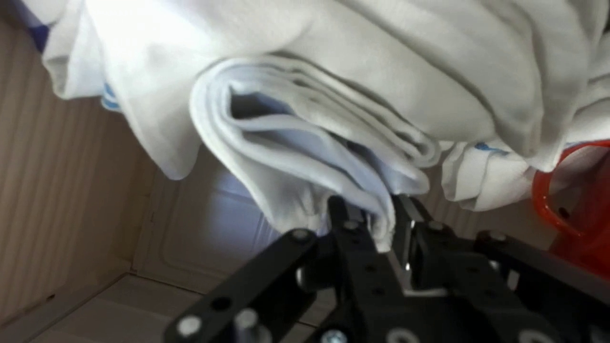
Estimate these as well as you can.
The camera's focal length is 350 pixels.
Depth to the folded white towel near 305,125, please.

around 5.1 inches

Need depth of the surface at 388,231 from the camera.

around 5.8 inches

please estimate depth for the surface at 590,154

around 7.7 inches

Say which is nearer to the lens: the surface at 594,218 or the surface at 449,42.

the surface at 449,42

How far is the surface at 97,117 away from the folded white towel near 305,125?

around 7.0 inches

